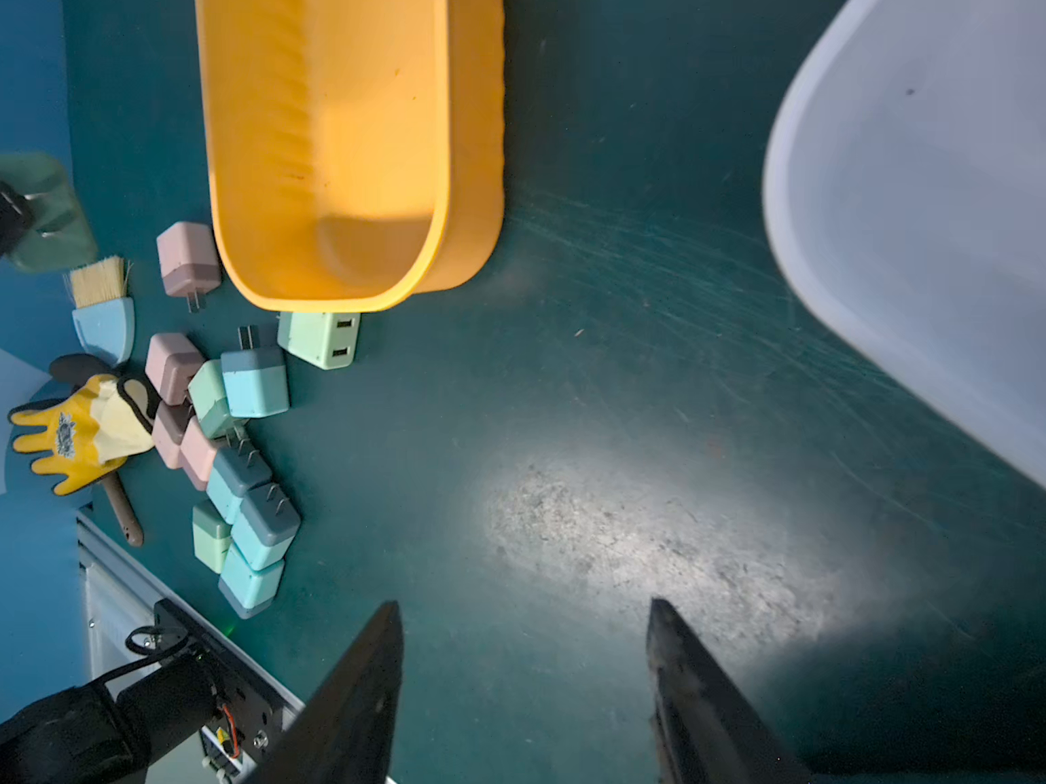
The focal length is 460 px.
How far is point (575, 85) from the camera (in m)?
0.213
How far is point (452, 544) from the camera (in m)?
0.280
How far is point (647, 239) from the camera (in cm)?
20.5
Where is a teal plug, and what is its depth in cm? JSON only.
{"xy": [253, 368], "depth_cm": 32.0}
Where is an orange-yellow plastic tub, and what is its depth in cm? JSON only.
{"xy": [353, 88], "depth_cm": 27.5}
